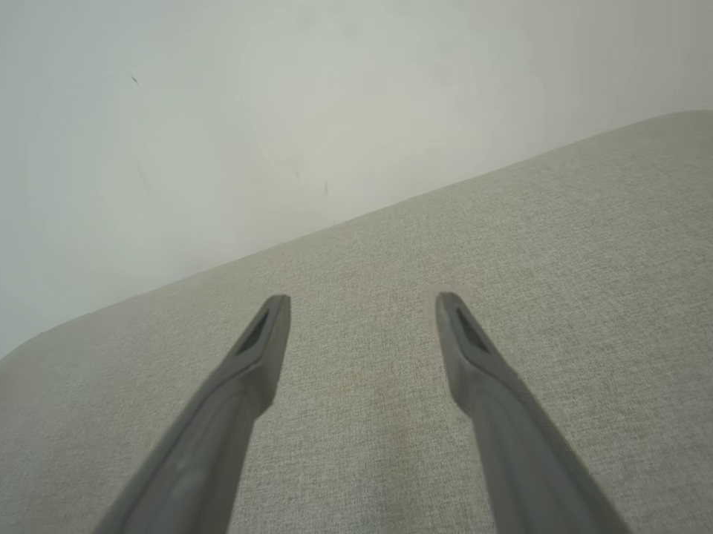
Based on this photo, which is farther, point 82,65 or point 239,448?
point 82,65

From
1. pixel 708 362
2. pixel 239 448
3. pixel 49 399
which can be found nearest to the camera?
pixel 239 448

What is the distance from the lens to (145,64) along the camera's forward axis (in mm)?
551

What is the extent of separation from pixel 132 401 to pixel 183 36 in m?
0.49

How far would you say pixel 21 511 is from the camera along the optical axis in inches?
9.20

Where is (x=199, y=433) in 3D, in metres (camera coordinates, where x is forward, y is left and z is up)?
(0.067, 0.029, -0.031)

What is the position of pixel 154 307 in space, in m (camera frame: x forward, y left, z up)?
(0.432, 0.233, -0.047)

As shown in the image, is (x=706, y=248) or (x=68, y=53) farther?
(x=68, y=53)

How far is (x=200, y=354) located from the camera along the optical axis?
0.31 meters

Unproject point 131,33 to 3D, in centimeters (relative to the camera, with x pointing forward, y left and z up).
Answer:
(53.3, 31.0, 32.2)

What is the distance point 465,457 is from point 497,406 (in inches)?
4.51

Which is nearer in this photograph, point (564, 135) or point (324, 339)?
point (324, 339)

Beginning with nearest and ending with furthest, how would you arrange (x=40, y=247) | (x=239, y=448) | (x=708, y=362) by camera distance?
(x=239, y=448) < (x=708, y=362) < (x=40, y=247)

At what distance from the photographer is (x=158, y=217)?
2.199 ft

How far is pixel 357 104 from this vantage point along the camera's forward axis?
1.840ft

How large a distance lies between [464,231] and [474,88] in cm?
32.6

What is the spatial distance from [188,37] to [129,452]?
53.1cm

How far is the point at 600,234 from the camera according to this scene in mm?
249

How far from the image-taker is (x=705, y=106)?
0.52m

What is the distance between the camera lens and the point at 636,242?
230 mm

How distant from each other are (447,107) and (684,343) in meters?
0.48

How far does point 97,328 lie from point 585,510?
1.694 ft

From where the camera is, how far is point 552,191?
32.2 centimetres
